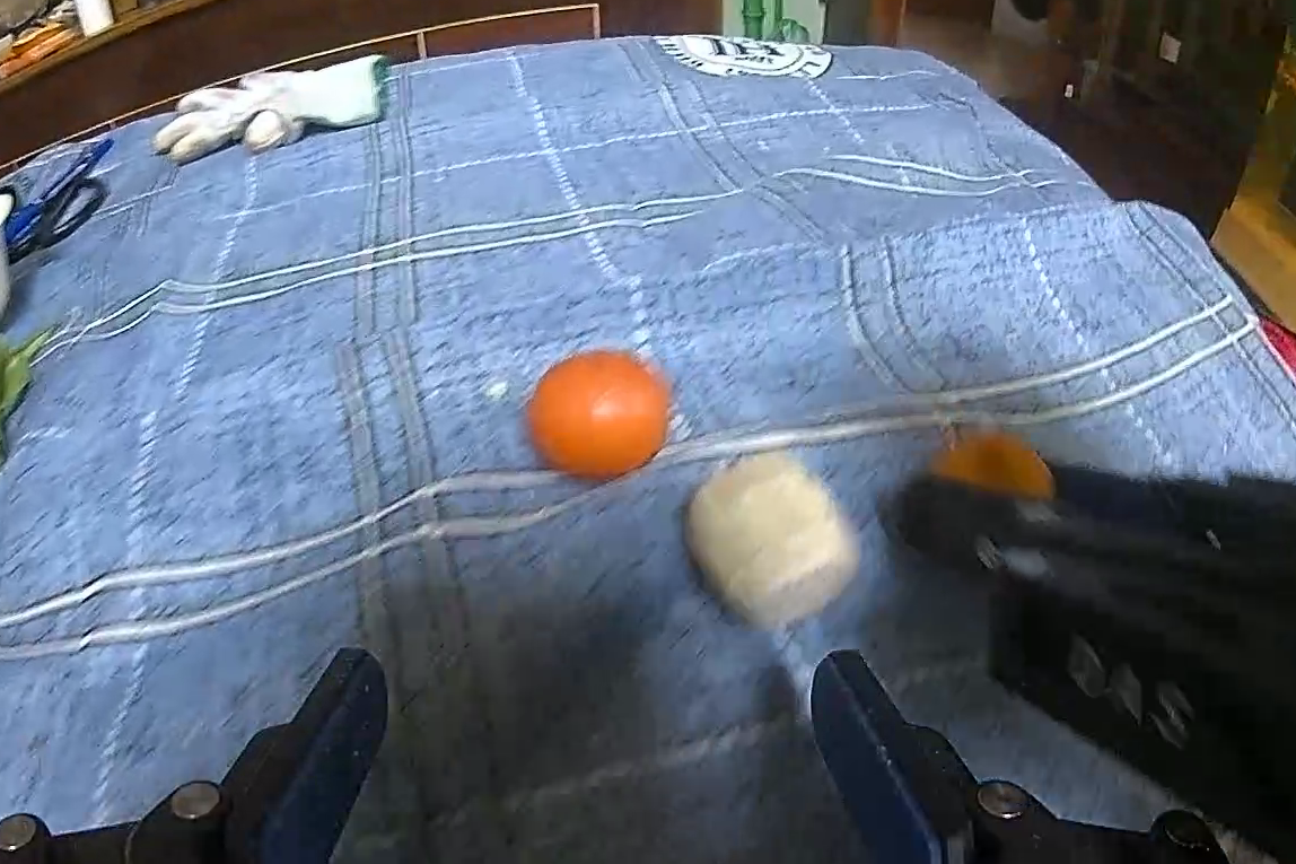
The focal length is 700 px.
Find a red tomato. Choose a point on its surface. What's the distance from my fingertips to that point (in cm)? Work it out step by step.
Where the fingertips would meet: pixel (598, 655), depth ≈ 13.1 cm
Red tomato: pixel (596, 416), depth ≈ 16.4 cm
Ahead = object depth - fingertip depth = 16.4 - 13.1 = 3.3 cm
Right of the fingertips ≈ 0.0 cm
Down from the fingertips ≈ -4.8 cm
Total distance = √(ahead² + right² + down²) = √(3.3² + 0.0² + (-4.8)²) = 5.8 cm
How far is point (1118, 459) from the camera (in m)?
0.174
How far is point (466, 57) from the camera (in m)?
0.409
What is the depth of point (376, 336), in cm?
21.2
